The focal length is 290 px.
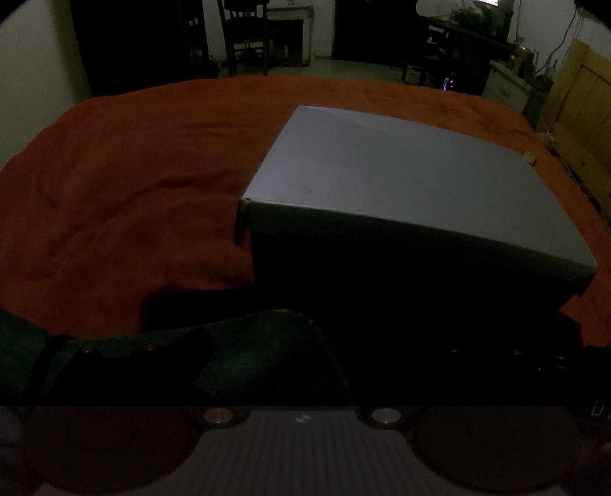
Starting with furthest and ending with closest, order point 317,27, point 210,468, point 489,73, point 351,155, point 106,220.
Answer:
point 317,27, point 489,73, point 106,220, point 351,155, point 210,468

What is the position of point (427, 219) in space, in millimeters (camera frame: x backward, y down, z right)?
(-182, -32, 84)

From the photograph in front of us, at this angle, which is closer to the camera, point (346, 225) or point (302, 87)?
point (346, 225)

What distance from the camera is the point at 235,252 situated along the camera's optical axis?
1.087 feet

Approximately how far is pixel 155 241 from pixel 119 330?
0.13 metres

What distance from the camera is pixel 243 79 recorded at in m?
0.74

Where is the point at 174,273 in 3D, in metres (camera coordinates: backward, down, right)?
(-0.306, 0.010, -0.151)

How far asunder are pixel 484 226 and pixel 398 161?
0.10 m

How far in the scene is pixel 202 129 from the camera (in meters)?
0.53

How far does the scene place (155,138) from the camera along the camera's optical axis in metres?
0.51

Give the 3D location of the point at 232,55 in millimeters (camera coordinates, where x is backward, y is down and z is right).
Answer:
(-2064, -1965, -676)

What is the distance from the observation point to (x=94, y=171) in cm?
43.3

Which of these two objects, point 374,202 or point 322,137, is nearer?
point 374,202

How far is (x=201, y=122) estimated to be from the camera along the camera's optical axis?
0.56 m

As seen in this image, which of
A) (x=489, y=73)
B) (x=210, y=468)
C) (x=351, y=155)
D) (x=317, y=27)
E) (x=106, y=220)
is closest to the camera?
(x=210, y=468)

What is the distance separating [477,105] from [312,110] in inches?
30.68

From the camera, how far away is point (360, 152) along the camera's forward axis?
23.7cm

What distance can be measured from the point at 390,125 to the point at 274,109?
0.42 meters

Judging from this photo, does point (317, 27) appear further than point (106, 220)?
Yes

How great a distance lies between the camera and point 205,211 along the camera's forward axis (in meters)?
0.37

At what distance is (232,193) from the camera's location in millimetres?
404

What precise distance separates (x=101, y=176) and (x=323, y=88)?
624mm

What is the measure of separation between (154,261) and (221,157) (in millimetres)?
242
